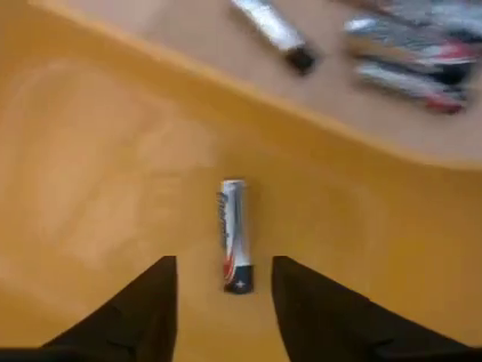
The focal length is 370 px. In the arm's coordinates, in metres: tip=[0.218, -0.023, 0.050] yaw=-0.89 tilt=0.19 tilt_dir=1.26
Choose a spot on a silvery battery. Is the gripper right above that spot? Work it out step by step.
Silvery battery: pixel (384, 40)
Going straight down, the gripper lands at: (226, 235)
Offset right in the picture ≈ 0.060 m
Offset up in the picture ≈ 0.077 m
Picture right, in the arm's axes = (cos(yaw), sin(yaw)) = (cos(-0.89), sin(-0.89)) = (0.629, -0.777)
Picture up, in the arm's axes = (-sin(yaw), cos(yaw)) = (0.777, 0.629)
Move = offset right × picture right + offset up × picture up = 0.060 × (0.629, -0.777) + 0.077 × (0.777, 0.629) = (0.098, 0.002) m
Goal = tip + move = (0.218, -0.023) + (0.098, 0.002) = (0.316, -0.021) m
Length of the move = √(0.098² + 0.002²) = 0.098 m
Lined up (within 0.02 m)? 0.098 ≥ 0.02, so no
